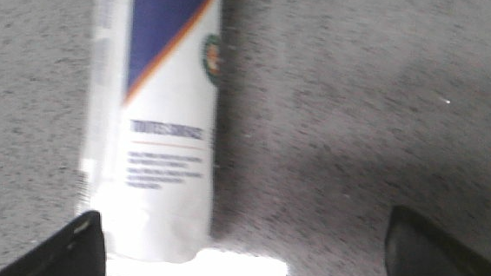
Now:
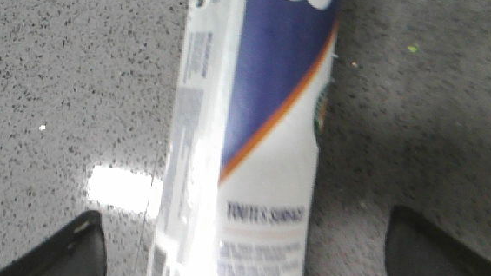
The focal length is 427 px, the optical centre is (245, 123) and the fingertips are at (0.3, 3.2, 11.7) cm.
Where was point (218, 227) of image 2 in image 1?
[124, 140]
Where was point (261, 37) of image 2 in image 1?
out of view
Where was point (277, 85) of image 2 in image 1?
[165, 28]
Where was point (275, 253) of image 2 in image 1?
[177, 161]
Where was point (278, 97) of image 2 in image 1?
[167, 37]
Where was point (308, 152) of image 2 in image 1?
[200, 83]
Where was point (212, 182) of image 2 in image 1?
[116, 104]
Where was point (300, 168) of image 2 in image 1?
[193, 95]
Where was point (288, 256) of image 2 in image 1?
[190, 166]
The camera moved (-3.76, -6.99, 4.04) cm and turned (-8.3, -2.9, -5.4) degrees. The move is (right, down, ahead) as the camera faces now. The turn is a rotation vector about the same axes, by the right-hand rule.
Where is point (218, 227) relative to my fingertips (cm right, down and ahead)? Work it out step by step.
Same point in image 1: (124, 140)
Lens distortion: small
Corrected for the turn = (124, 140) rotated by (8.3, 2.9, 5.4) degrees = (148, 68)
Parallax in y = 68 - 227 = -159 px
Pixels from centre = 68 - 123 = -55 px
Depth = (focal length · move down - pixels from centre · move ahead) / parallax = (427 · (-6.99) - (-55) · 4.04) / (-159) = (-2984.73 - (-222.2)) / (-159) = -2762.53 / (-159) = 17.4 cm
Right of the camera = (x - centre x) · depth / focal length = (218 - 245) · 17.4 / 427 = -1.1 cm
Down from the camera = (y - centre y) · depth / focal length = (227 - 123) · 17.4 / 427 = 4.2 cm
From the fingertips = (right, down, depth) - fingertips = (-1.1, 4.2, 17.4) - (0.3, 3.2, 11.7) = (-1.4, 1.0, 5.7) cm
Between the fingers? no
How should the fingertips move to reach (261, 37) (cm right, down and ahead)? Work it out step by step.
Same point in image 1: out of view, so can't triangulate
Depth ≈ 17.7 cm
Right of the camera = (x - centre x) · depth / focal length = (261 - 245) · 17.7 / 427 = 0.7 cm
Down from the camera = (y - centre y) · depth / focal length = (37 - 123) · 17.7 / 427 = -3.6 cm
From the fingertips = (right, down, depth) - fingertips = (0.7, -3.6, 17.7) - (0.3, 3.2, 11.7) = (0.4, -6.8, 6.0) cm
Between the fingers? no
